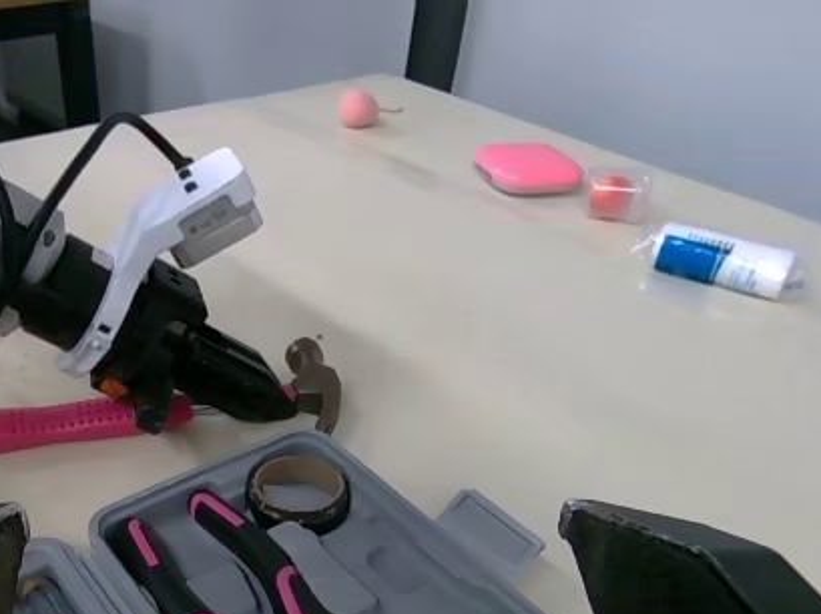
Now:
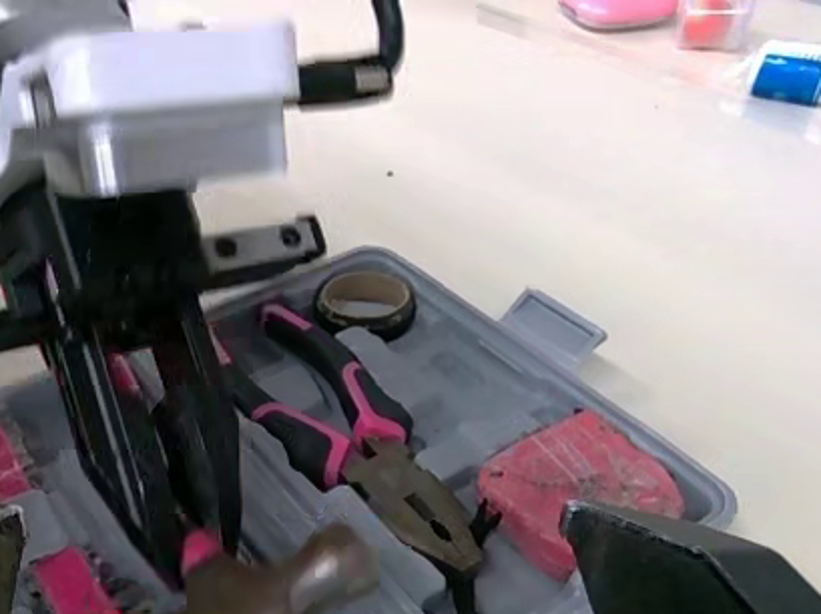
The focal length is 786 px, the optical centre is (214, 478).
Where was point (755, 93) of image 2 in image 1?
[658, 268]
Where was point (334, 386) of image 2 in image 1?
[267, 591]
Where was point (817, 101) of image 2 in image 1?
[713, 280]
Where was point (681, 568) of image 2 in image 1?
on the gripper
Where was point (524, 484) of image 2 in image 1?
out of view
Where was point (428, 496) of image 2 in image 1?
out of view
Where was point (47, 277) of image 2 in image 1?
out of view
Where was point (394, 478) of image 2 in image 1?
out of view
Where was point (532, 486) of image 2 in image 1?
out of view
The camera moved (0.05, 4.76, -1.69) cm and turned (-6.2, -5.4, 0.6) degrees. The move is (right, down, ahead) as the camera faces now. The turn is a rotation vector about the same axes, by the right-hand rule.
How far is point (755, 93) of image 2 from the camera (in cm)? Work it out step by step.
In image 1: (658, 268)
Lens distortion: too large to triangulate
Depth ~ 51.8 cm
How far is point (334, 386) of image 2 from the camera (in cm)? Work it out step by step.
In image 1: (267, 591)
Lens distortion: small
With the camera's turn undone = (267, 591) rotated by (6.2, 5.4, -0.6) degrees = (342, 505)
Disparity in y = 505 - 386 = 119 px
Pixels from centre = 505 - 478 = 27 px
Depth = (focal length * move down - pixels from centre * move ahead) / disparity = (786 * 4.76 - 27 * (-1.69)) / 119 = (3741.36 - (-45.63)) / 119 = 3786.99 / 119 = 31.8 cm
